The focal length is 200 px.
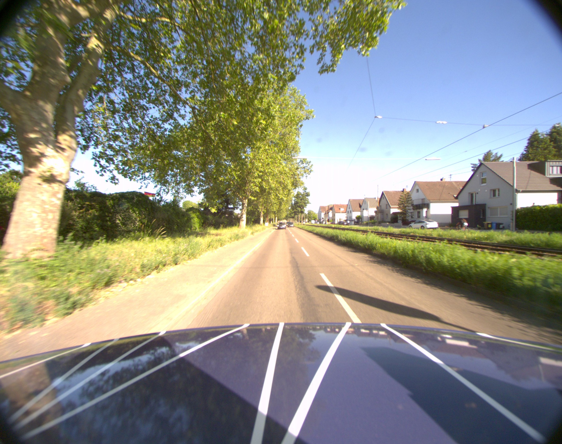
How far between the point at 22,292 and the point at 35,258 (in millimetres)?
744

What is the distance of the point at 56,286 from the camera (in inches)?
142

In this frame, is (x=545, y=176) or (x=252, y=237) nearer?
(x=252, y=237)

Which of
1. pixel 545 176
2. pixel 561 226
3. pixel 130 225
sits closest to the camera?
pixel 130 225

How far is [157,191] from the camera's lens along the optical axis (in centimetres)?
2144

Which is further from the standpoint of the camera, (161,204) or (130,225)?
(161,204)

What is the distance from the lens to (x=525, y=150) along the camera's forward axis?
38682mm

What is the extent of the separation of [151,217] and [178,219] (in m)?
3.99

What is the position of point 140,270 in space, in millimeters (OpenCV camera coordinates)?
(-3287, 1084, 4593)

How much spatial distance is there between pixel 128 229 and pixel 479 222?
43031 mm

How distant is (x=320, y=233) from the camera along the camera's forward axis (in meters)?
21.0

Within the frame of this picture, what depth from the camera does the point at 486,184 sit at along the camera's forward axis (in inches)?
1159

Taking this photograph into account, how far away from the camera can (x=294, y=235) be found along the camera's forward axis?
76.6ft

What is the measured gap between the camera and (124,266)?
5195 mm

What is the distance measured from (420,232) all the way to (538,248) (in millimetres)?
9137

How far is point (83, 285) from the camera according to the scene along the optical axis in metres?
3.63

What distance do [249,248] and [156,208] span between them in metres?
8.78

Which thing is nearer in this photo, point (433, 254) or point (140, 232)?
point (433, 254)

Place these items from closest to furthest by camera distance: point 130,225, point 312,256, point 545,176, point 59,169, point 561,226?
point 59,169
point 312,256
point 130,225
point 561,226
point 545,176

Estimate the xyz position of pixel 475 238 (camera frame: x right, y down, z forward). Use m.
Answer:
(13.45, 0.97, 13.72)

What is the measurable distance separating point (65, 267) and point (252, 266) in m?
4.89

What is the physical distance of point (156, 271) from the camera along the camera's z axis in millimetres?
5405

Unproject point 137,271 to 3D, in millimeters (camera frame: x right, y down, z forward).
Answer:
(-3767, 1234, 5139)
